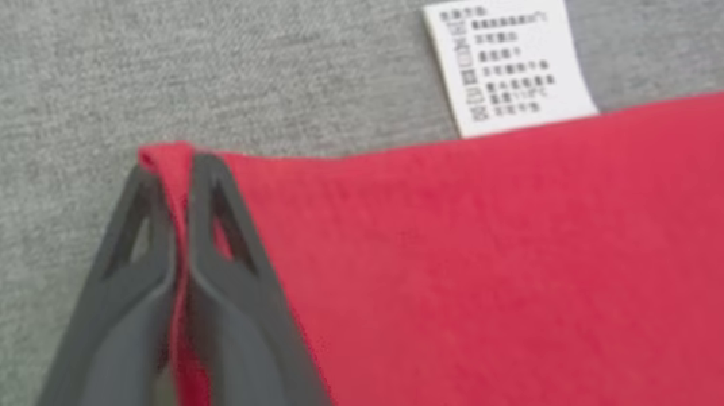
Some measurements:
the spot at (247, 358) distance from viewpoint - 7 centimeters
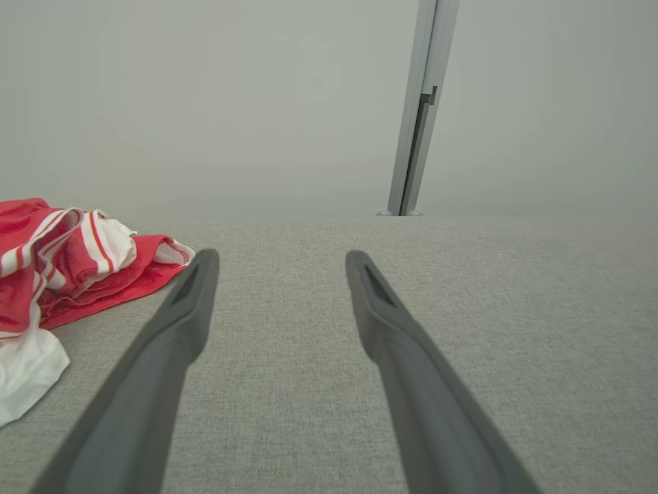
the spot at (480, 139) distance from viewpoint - 72 centimeters
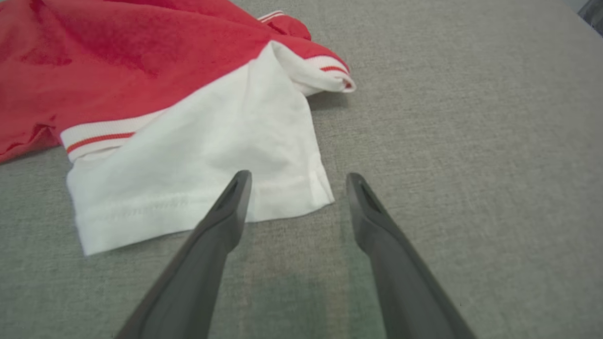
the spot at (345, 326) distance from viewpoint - 10 centimeters
